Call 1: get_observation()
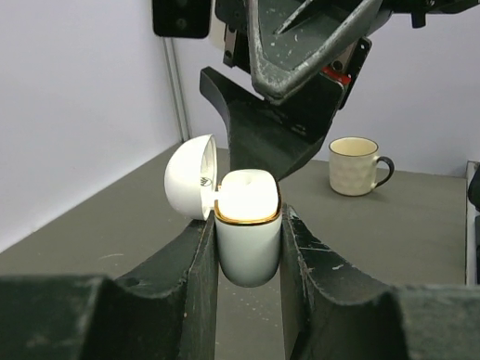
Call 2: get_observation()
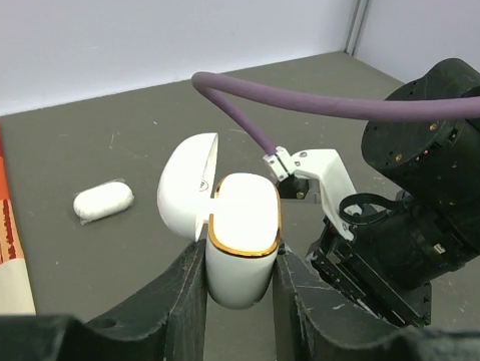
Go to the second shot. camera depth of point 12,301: 34.9 cm
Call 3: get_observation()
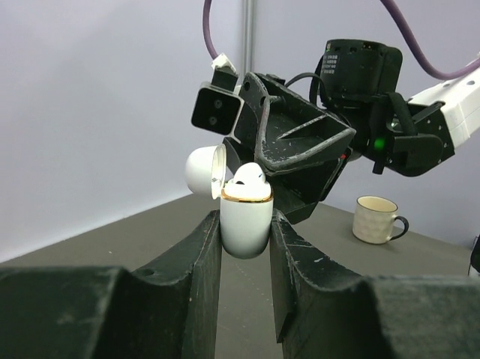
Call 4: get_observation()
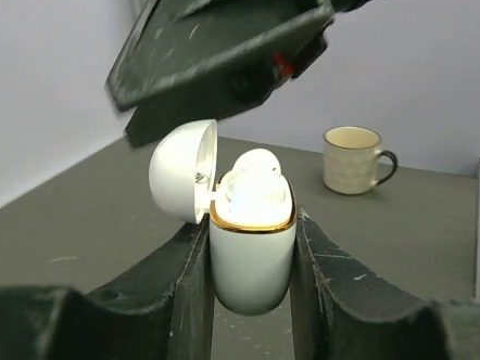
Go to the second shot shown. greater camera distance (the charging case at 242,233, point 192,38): Point 192,38
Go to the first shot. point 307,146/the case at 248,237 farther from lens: Point 307,146
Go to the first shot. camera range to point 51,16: 68.7 cm
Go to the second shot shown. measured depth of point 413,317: 26.8 cm
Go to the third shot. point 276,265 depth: 10.3 cm
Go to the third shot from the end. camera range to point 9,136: 55.7 cm
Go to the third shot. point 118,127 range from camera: 71.9 cm
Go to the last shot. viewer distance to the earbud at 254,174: 10.8 cm
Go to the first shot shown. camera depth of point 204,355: 9.3 cm
